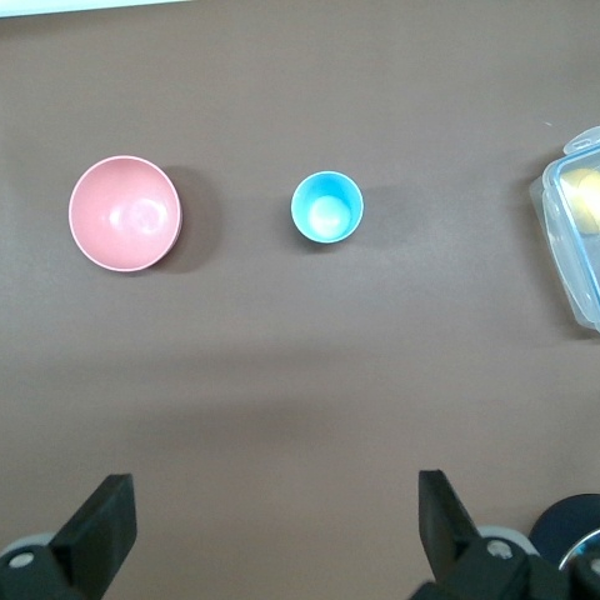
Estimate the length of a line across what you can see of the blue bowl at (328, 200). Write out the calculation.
Actual size ~ 8.8 cm
Opposite edges: (327, 171), (327, 243)
Size in pixels = 243 - 171 = 72 px
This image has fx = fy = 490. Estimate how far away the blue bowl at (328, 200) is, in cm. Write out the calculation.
Depth = focal length * actual size / size in pixels = 490 * 8.8 / 72 = 59.9 cm
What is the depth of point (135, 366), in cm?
61.8
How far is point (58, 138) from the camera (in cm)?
61.7
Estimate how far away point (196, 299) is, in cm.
61.0
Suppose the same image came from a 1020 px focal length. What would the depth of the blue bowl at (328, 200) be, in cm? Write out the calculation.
Depth = focal length * actual size / size in pixels = 1020 * 8.8 / 72 = 124.7 cm
